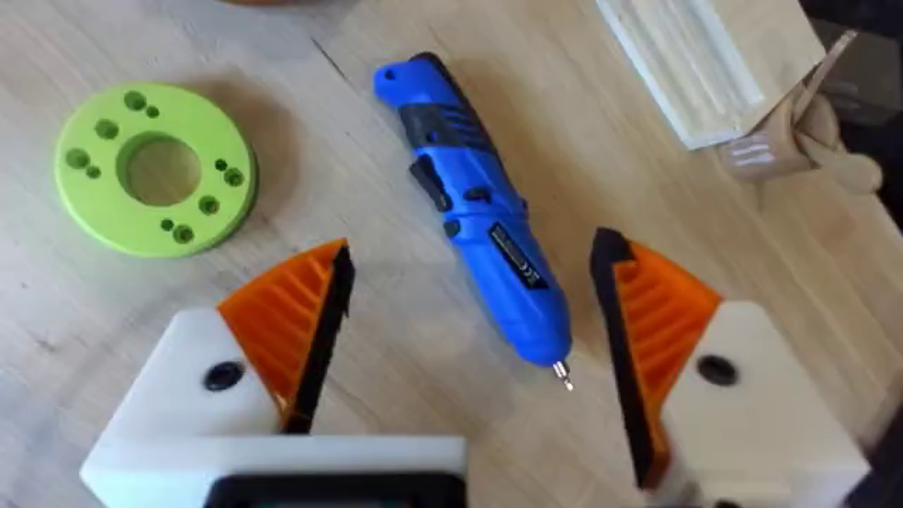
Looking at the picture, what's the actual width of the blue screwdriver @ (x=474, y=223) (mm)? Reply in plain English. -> The width across the blue screwdriver @ (x=474, y=223) works out to 51 mm.
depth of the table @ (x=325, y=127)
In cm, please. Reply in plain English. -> The table @ (x=325, y=127) has a depth from the camera of 30.9 cm.
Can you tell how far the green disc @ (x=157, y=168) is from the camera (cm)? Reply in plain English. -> The camera sees the green disc @ (x=157, y=168) at a depth of 27.2 cm.
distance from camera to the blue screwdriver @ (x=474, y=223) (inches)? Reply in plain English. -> In this image, the depth of the blue screwdriver @ (x=474, y=223) is roughly 11.8 in.
